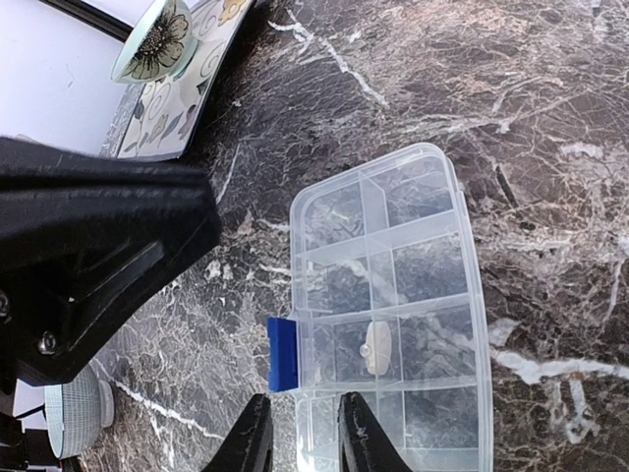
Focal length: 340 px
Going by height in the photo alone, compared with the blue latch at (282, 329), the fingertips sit lower.
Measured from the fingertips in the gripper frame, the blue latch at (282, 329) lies 8 millimetres left, 13 millimetres up and 23 millimetres forward.
